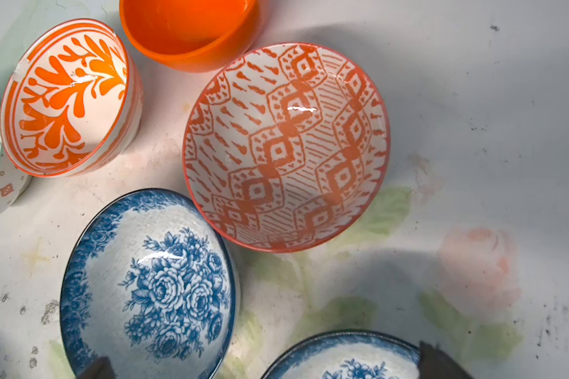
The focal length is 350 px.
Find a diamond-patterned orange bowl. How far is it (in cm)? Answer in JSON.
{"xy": [287, 129], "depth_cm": 24.6}
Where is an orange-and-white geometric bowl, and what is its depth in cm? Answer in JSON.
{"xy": [73, 103], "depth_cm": 29.3}
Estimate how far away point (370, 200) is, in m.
0.176
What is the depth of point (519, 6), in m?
0.231
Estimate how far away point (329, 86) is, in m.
0.221
